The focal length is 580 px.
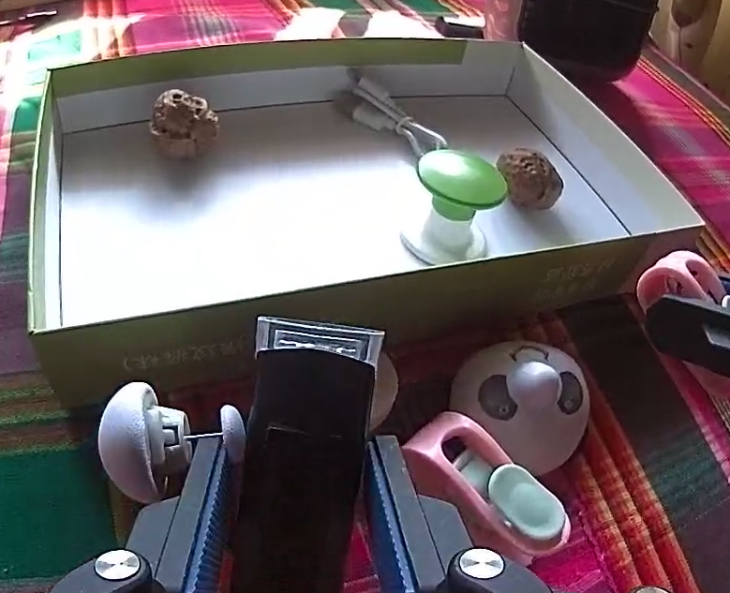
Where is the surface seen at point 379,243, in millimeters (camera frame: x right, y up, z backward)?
(5, 20, -213)

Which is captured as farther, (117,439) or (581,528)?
(581,528)

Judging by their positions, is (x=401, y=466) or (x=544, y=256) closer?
(x=401, y=466)

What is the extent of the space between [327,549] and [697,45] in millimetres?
582

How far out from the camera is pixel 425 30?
0.363 meters

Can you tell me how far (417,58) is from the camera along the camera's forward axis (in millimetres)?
271

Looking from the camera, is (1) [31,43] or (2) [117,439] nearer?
(2) [117,439]

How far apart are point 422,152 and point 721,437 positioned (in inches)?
6.79

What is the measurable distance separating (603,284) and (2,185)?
243 mm

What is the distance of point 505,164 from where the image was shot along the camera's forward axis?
0.762 feet

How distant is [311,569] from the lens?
11.1 cm

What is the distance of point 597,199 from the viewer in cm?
25.9

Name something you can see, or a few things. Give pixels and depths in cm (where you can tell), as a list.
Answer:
- grey knob [138,439]: 10.4 cm
- open green-sided box [653,242]: 19.6 cm
- white round gadget [522,407]: 15.6 cm
- white cable [391,111]
- green-topped suction knob [461,181]: 19.4 cm

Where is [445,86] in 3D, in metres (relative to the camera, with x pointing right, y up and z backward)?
(0.044, 0.110, -0.290)

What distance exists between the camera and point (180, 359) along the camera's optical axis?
14.6 centimetres

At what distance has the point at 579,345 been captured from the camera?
0.199 meters

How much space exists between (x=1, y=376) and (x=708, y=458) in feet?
0.787

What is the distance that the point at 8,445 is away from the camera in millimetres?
137
